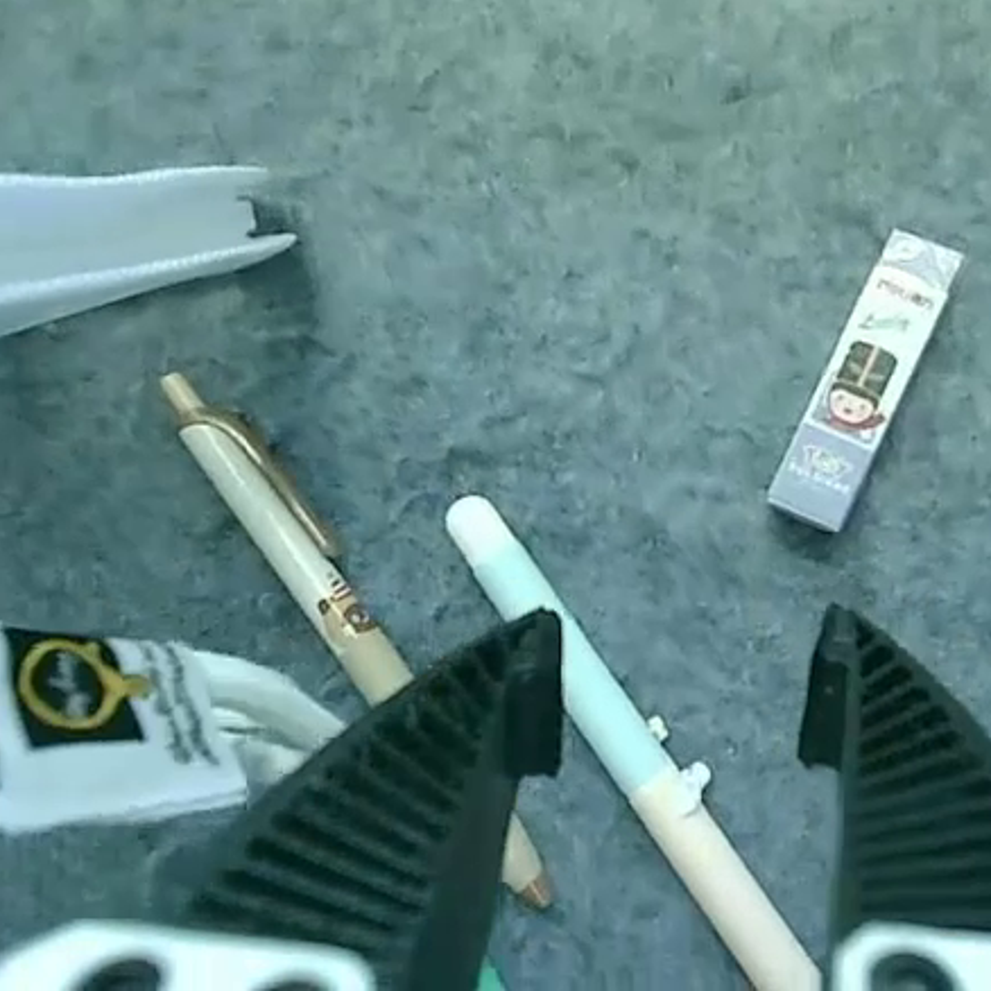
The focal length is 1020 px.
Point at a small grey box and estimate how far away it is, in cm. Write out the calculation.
Location: (860, 392)
Edges: (801, 518), (929, 241)
Apparent size = √((929 − 801)² + (518 − 241)²) = 305 px
Real size ≈ 6.1 cm
Depth = focal length × real size ÷ apparent size = 1020 × 6.1 ÷ 305 = 20.4 cm
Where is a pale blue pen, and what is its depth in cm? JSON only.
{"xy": [507, 575], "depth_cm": 21.5}
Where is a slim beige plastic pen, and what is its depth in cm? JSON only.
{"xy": [274, 514], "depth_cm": 22.7}
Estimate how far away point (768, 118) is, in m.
0.228
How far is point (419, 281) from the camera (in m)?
0.236
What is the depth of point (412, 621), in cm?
22.7
